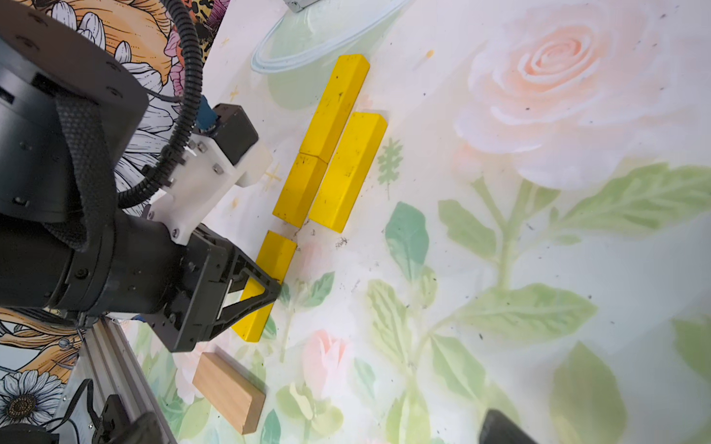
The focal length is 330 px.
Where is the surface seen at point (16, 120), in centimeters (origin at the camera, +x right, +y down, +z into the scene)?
(-12.4, -3.5, 10.7)

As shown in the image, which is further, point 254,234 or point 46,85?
point 254,234

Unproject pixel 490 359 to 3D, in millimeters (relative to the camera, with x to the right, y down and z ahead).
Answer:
(71, 69, 180)

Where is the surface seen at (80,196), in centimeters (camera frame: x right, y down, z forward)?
(-11.8, -1.0, 12.8)

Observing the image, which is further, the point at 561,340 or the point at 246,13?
the point at 246,13

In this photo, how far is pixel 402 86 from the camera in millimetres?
272

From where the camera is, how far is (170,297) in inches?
7.87

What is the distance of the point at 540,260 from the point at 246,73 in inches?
16.12

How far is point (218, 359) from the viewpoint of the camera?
296mm

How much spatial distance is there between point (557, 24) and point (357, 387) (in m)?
0.24

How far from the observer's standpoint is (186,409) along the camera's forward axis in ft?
1.01

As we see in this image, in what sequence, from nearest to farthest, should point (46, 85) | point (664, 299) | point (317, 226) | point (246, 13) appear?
point (46, 85)
point (664, 299)
point (317, 226)
point (246, 13)

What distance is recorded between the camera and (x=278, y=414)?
246 millimetres

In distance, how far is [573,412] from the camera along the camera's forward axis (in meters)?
0.16

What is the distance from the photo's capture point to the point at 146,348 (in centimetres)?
39.2

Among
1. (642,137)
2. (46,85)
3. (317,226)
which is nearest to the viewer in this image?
(46,85)

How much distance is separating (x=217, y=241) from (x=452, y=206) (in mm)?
156

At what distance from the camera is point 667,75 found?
17.9 centimetres

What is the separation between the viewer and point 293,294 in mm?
271

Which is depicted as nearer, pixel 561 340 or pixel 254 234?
pixel 561 340

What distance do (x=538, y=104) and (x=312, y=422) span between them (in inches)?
9.56

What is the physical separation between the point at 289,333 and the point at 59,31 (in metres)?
0.22

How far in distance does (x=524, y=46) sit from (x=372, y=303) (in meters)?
0.18
